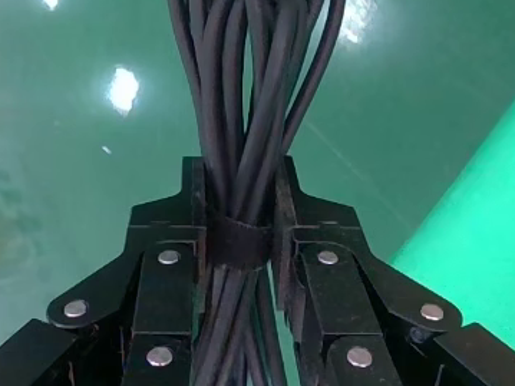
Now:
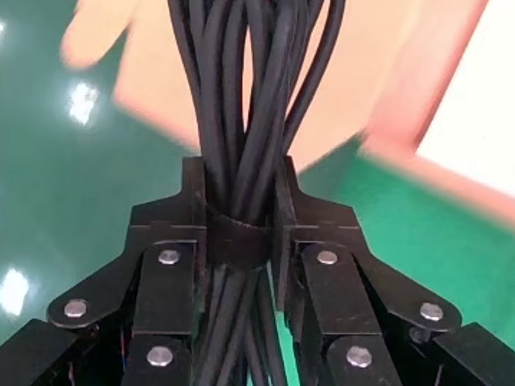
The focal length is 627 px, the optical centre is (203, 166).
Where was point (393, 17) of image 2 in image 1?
out of view
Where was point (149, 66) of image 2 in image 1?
out of view
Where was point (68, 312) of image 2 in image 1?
on the gripper
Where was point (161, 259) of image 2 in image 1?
on the gripper
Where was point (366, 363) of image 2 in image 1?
on the gripper
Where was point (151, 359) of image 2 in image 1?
on the gripper
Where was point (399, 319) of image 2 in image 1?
on the gripper
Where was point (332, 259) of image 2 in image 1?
on the gripper
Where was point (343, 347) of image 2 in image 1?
on the gripper
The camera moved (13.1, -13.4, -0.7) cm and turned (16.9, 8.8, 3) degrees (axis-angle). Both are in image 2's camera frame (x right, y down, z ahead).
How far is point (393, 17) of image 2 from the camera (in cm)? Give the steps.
In image 1: out of view, so can't triangulate
Estimated depth ≈ 28.8 cm
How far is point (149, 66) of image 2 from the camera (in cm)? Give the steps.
In image 1: out of view, so can't triangulate
Estimated depth ≈ 37.2 cm
